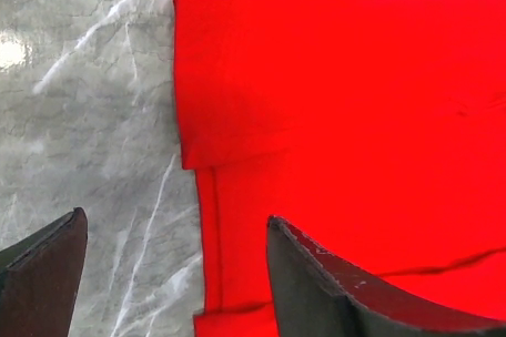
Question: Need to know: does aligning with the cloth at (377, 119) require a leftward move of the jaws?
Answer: No.

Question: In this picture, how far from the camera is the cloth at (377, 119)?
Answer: 279 millimetres.

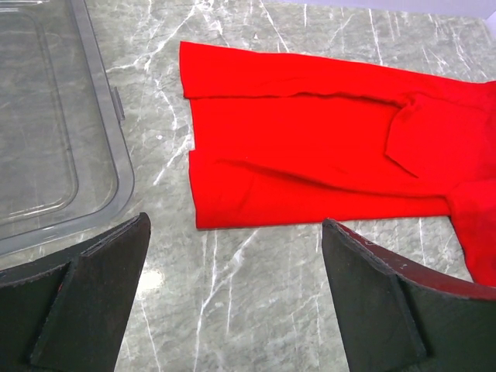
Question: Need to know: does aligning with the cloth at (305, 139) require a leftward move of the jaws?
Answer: No.

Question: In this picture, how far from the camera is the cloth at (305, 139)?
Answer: 434 millimetres.

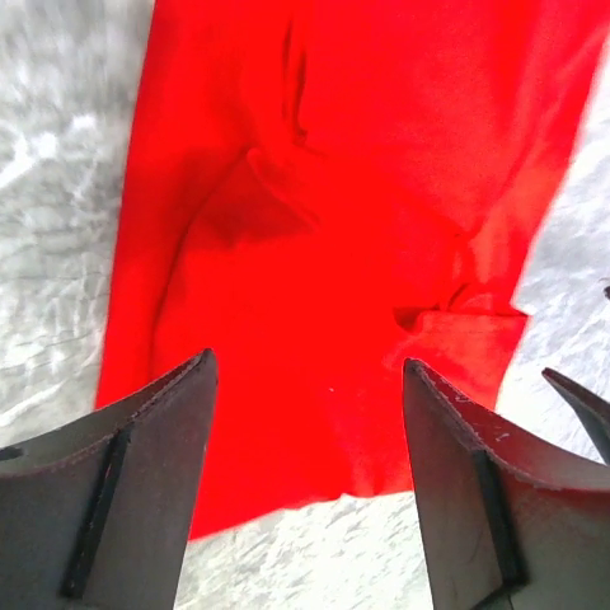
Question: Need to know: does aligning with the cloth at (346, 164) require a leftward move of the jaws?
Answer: No.

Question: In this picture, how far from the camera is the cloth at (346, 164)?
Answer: 237 millimetres.

